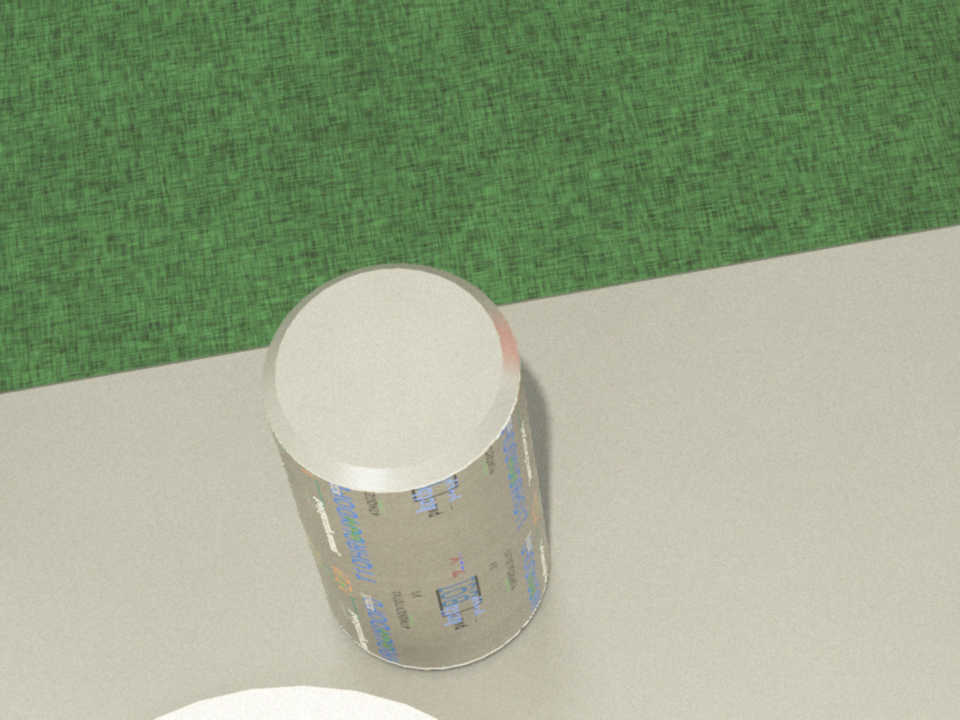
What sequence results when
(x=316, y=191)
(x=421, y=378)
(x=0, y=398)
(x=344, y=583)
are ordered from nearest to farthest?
(x=421, y=378), (x=344, y=583), (x=0, y=398), (x=316, y=191)

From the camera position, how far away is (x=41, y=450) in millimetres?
832

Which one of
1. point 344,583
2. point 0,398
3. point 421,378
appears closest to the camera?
point 421,378

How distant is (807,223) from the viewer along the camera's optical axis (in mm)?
1620

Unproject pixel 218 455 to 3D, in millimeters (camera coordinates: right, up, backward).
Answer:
(-79, -29, -826)

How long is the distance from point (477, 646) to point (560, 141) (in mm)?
915

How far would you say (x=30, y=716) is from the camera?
790 mm

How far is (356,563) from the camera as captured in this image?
72.7 cm

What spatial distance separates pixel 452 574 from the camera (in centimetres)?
73.0

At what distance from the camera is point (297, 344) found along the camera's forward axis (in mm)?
701

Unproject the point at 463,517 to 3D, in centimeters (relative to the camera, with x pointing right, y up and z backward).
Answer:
(-0.4, -4.0, -70.6)

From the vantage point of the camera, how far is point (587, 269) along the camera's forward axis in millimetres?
1617

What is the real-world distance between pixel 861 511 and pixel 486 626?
0.118 metres

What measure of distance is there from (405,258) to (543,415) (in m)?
0.815

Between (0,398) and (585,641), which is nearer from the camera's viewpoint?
(585,641)

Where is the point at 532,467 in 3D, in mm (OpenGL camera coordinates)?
(14, -29, -736)

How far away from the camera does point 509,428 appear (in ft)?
2.277

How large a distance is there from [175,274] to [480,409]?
0.973m

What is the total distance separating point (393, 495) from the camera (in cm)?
68.5

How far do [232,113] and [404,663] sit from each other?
95.3cm

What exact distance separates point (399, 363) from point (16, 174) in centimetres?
103.1

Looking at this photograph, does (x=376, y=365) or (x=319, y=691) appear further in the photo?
(x=319, y=691)

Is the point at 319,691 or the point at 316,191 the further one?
the point at 316,191
